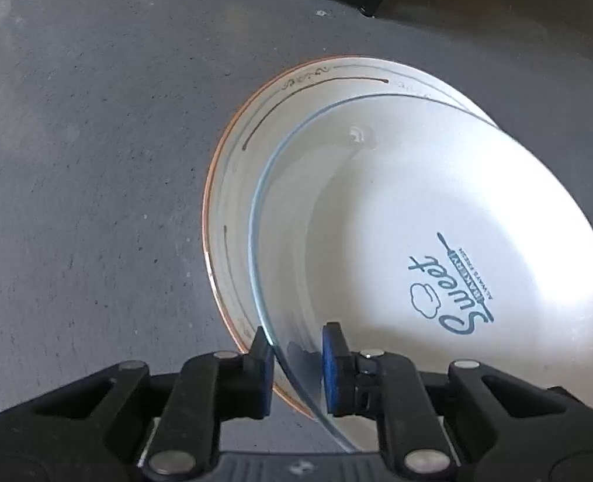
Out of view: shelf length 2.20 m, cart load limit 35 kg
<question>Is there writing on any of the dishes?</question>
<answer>Yes, there is</answer>
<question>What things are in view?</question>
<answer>Two plates, a black gripper and a grey surface</answer>
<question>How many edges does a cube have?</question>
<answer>Twelve</answer>
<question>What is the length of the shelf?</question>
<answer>2.20 m</answer>
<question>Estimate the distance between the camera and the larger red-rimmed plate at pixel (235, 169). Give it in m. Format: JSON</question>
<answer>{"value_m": 0.178}</answer>
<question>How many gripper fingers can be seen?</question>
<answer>Two</answer>
